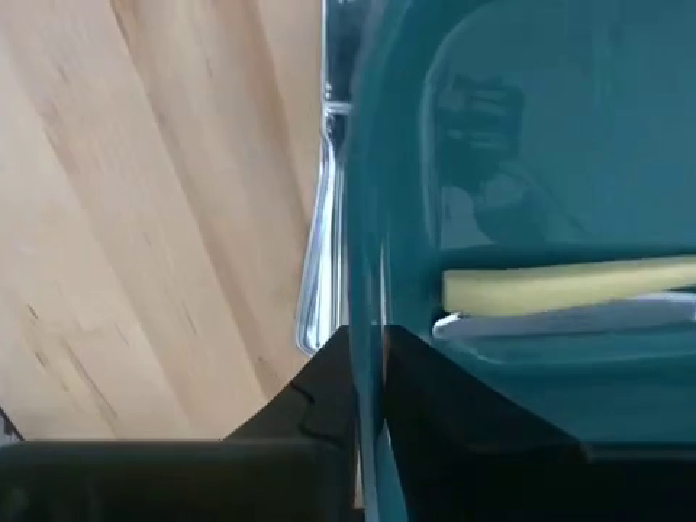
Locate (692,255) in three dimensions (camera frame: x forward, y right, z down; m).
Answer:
(0.184, 0.133, -0.002)

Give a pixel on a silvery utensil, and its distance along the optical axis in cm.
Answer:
(313, 231), 19.0 cm

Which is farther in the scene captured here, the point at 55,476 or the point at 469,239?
the point at 469,239

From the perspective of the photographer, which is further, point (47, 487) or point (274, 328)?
point (274, 328)

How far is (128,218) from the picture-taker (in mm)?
193

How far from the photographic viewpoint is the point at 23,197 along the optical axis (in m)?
0.19

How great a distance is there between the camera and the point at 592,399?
0.607 ft

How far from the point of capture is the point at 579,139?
167 millimetres

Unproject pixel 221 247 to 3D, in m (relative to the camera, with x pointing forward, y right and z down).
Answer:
(0.196, -0.053, -0.006)

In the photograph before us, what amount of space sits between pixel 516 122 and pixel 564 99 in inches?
0.67

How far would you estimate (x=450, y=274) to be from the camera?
0.594 feet

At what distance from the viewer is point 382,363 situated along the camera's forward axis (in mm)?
94

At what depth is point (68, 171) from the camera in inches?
7.31

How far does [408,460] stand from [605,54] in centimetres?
14.6

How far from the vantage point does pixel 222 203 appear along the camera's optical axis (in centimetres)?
18.8

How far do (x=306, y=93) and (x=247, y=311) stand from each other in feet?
0.32

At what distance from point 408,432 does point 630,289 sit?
0.14m

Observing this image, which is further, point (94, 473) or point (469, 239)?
point (469, 239)
